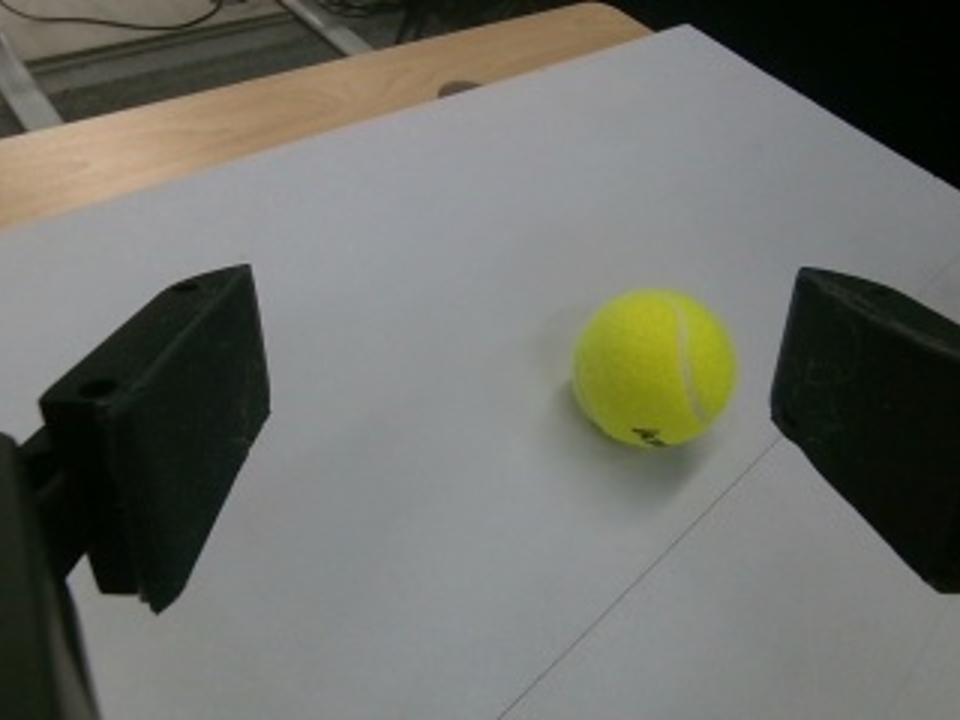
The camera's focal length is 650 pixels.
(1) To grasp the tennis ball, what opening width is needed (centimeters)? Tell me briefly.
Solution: The tennis ball is roughly 6.2 centimeters across.
